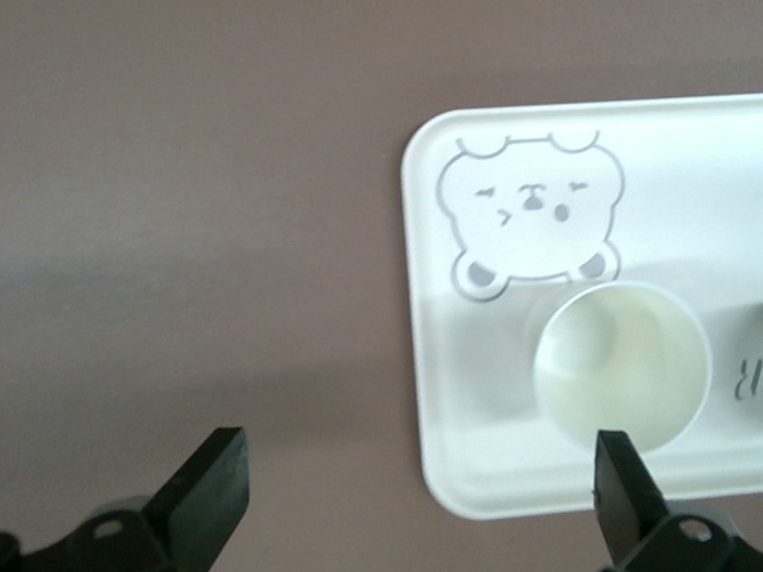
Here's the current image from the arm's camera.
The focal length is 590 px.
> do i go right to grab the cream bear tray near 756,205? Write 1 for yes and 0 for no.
1
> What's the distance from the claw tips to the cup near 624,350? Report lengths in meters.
0.20 meters
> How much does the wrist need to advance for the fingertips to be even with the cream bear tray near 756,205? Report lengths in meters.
0.18 meters
